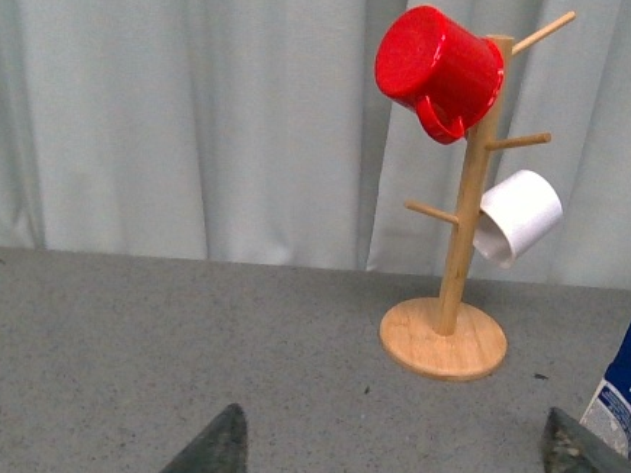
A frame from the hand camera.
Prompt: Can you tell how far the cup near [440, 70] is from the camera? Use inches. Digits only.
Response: 15.6

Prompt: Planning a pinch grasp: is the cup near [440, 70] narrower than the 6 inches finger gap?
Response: yes

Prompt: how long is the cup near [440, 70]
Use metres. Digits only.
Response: 0.094

